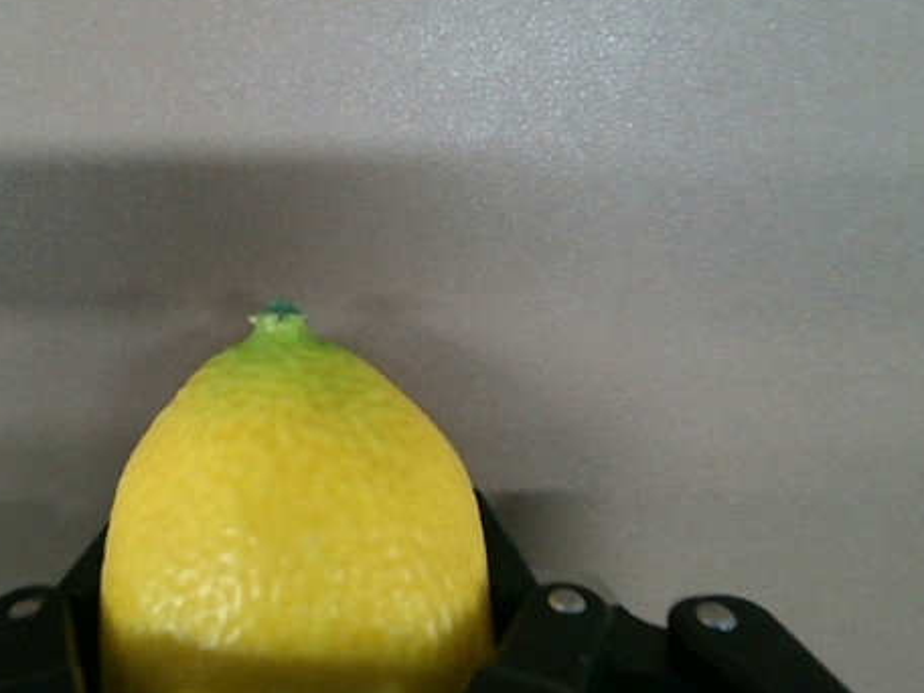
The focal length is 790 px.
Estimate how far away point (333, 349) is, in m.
0.132
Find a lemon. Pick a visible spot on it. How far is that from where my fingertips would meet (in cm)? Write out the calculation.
Where the fingertips would meet: at (310, 517), depth ≈ 16.4 cm
Lemon: at (296, 558), depth ≈ 10.2 cm
Ahead = object depth − fingertip depth = 10.2 − 16.4 = -6.2 cm
Right of the fingertips ≈ 0.2 cm
Down from the fingertips ≈ -1.7 cm
Total distance = √(ahead² + right² + down²) = √((-6.2)² + 0.2² + (-1.7)²) = 6.4 cm
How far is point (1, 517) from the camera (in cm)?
15.2
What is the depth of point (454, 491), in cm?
12.0
